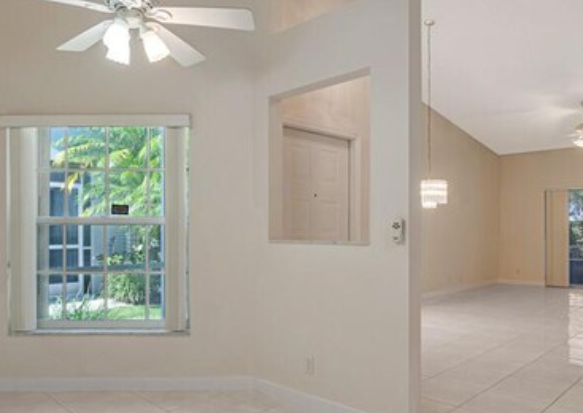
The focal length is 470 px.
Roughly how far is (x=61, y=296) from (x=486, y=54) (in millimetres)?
5509

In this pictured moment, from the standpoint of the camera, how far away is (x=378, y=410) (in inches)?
109

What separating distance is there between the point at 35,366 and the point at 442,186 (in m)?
4.64

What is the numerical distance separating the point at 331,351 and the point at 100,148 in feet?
7.56

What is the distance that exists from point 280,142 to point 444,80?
4396 millimetres

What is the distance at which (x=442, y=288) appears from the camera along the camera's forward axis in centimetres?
820

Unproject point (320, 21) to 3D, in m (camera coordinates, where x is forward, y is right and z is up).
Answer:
(3.13, 0.19, 1.23)

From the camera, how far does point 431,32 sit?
5.71m

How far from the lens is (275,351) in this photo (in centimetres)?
337

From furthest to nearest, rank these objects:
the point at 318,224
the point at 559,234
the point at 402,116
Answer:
the point at 559,234 → the point at 318,224 → the point at 402,116

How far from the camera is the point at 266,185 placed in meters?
3.42

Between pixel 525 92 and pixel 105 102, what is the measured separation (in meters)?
5.88

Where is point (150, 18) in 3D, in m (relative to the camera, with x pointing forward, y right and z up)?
(2.23, -0.67, 0.89)

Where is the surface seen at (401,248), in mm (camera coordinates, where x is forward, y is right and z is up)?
(2652, 617, -237)

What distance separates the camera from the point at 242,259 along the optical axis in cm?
351

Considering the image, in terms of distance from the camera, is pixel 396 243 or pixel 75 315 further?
pixel 75 315

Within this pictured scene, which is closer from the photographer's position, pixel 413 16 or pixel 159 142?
pixel 413 16

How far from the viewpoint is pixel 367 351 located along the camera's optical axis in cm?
282

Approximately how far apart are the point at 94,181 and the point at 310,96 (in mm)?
1911

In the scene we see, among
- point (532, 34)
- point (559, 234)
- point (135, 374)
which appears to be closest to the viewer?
point (135, 374)

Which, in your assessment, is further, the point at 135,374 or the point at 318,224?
the point at 318,224

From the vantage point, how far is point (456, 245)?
28.2 ft

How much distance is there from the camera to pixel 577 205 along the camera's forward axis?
9.24 metres
